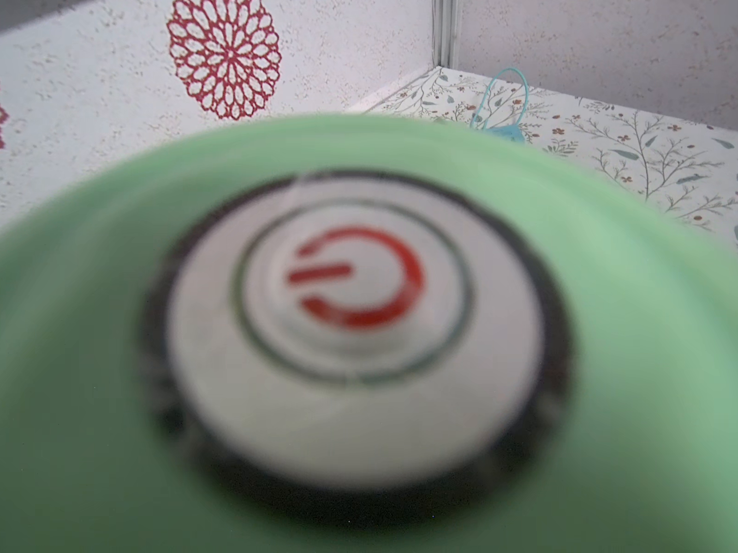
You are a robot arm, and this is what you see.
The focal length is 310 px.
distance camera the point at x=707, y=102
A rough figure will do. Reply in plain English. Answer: I'd say 470 millimetres.
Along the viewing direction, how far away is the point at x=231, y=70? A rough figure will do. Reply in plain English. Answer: I'd estimate 445 millimetres.
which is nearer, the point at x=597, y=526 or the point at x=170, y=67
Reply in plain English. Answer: It's the point at x=597, y=526.
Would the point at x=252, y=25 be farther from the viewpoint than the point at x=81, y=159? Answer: Yes.
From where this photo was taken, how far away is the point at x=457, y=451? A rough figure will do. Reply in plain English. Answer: Looks like 121 millimetres.
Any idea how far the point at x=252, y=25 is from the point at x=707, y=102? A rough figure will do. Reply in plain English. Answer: Roughly 662 millimetres.
